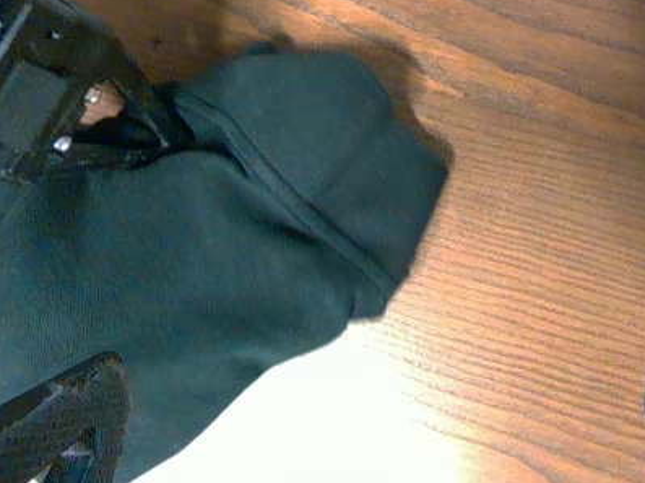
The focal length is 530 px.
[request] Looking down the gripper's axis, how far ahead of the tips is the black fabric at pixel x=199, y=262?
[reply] The black fabric at pixel x=199, y=262 is 13.3 centimeters ahead.
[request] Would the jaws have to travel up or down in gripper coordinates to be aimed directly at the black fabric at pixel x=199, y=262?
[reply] It's down.
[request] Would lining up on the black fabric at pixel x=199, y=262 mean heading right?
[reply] no
